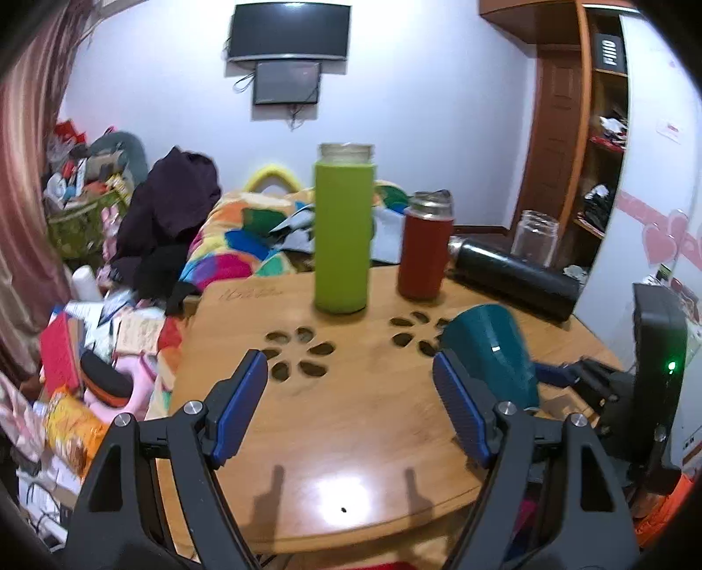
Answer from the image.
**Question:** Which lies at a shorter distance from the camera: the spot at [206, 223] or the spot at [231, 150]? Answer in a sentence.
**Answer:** That's the spot at [206, 223].

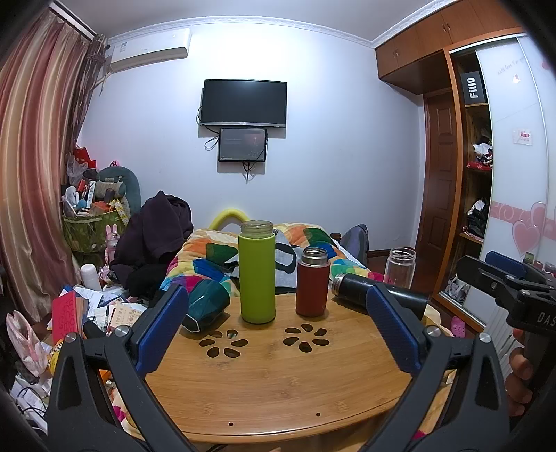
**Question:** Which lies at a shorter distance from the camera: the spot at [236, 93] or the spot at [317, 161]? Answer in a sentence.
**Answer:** That's the spot at [236, 93].

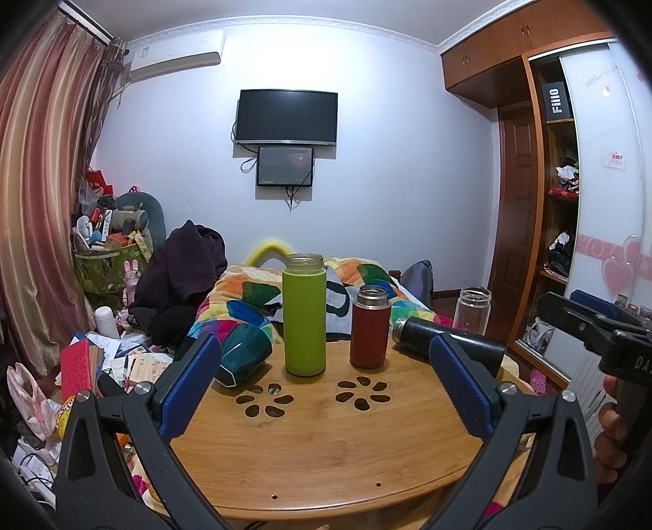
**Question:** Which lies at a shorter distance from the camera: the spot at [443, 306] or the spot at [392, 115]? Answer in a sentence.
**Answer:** That's the spot at [392, 115].

